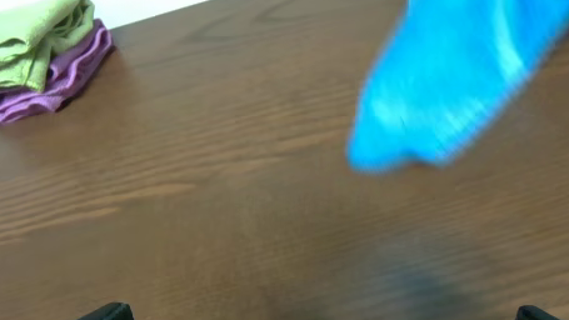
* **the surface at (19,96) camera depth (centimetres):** 43.9
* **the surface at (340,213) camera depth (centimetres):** 27.1
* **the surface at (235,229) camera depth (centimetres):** 28.3
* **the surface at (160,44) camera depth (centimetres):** 51.8
